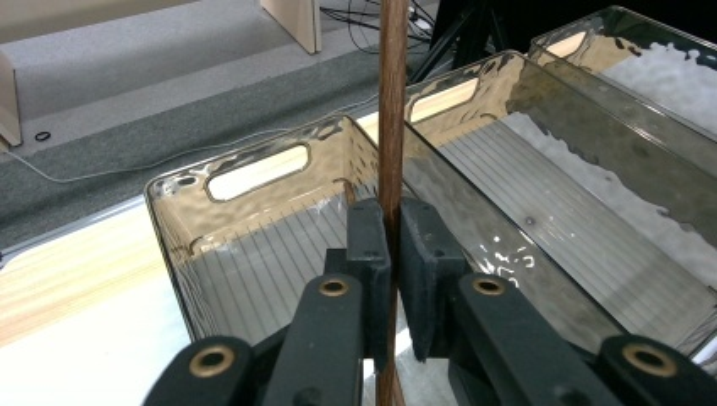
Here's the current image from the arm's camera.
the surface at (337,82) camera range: 158.6 cm
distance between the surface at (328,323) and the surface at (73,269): 33.1 cm
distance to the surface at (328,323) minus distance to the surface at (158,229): -16.1 cm
